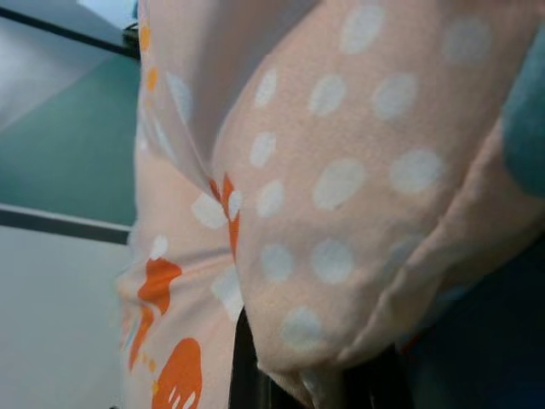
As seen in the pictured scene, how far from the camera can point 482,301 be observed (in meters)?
0.10

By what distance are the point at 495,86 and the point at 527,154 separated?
0.045ft

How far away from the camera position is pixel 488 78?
2.40 inches

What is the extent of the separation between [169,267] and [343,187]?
0.10 metres

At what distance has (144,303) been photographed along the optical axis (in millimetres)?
153

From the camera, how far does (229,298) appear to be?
0.354ft

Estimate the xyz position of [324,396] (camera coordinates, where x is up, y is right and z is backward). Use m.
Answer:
(-0.036, 0.010, -0.063)

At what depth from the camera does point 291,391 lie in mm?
63

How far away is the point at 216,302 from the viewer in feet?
0.37

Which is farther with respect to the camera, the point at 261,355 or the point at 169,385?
the point at 169,385

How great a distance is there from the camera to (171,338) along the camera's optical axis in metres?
0.13

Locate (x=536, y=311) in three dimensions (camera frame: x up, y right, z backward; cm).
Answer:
(-3.2, 7.5, -9.7)

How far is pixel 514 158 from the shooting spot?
62mm

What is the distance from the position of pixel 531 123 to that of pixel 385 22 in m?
0.03

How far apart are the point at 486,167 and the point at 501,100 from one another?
1.2cm

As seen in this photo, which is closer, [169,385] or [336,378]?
[336,378]

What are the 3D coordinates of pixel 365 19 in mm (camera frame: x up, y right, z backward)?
(34, 18, -65)

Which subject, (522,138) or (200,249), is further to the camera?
(200,249)

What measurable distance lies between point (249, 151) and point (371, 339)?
0.04 metres

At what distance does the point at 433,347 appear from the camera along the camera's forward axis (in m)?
0.11
